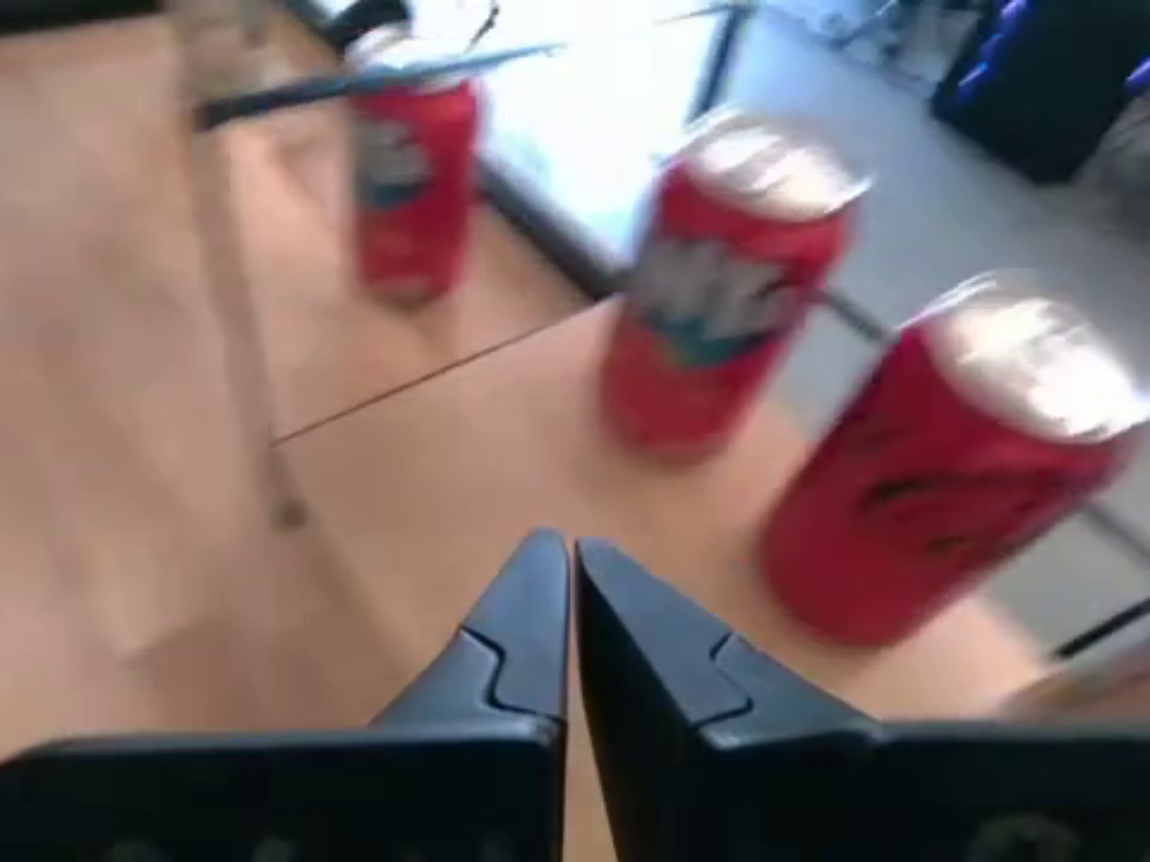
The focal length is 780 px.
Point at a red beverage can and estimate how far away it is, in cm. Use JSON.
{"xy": [746, 240], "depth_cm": 22.9}
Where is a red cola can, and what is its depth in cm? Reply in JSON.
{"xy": [1002, 408], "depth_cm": 18.7}
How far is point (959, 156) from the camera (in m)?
2.472
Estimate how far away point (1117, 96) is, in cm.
223.8
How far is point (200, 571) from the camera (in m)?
0.310
